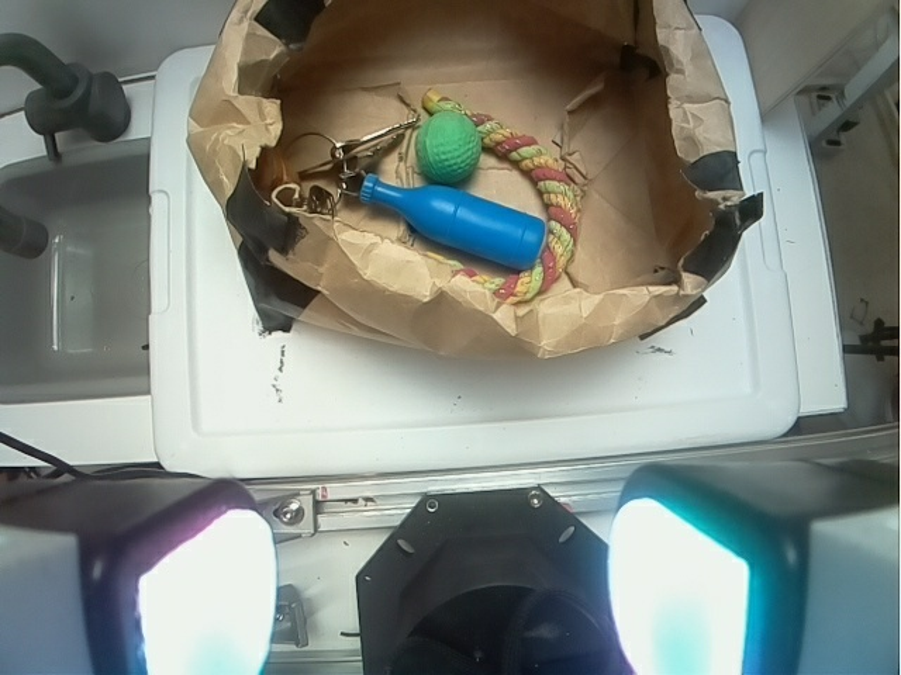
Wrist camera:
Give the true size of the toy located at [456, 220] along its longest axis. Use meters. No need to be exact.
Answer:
0.11 meters or so.
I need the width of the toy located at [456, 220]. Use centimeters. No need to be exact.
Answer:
Somewhere near 3 centimeters.
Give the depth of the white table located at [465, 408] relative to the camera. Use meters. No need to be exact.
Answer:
0.29 meters, roughly.
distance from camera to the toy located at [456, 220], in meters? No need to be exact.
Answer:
Approximately 0.27 meters.
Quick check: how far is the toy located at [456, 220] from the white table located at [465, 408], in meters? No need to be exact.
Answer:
About 0.11 meters, straight-line.
